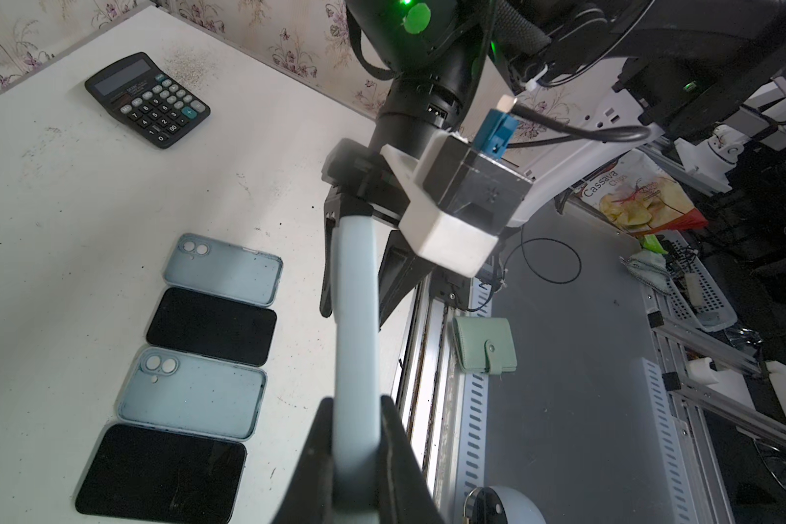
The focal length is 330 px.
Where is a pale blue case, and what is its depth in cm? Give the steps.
Pixel: (206, 398)
Opposite edges: (128, 382), (259, 408)
Size in the image = sqrt((259 - 128)^2 + (408 - 382)^2) = 134 px
Real size ≈ 15.0 cm
Distance = focal length * real size / size in the image = 330 * 15.0 / 134 = 36.9 cm
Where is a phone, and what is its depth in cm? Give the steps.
Pixel: (160, 476)
Opposite edges: (89, 466), (236, 490)
Size in the image = sqrt((236 - 89)^2 + (490 - 466)^2) = 149 px
Real size ≈ 14.6 cm
Distance = focal length * real size / size in the image = 330 * 14.6 / 149 = 32.3 cm
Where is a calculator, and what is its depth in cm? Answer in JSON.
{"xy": [144, 98], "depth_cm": 54.9}
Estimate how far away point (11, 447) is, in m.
0.325
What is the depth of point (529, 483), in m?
0.461
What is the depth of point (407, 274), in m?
0.217
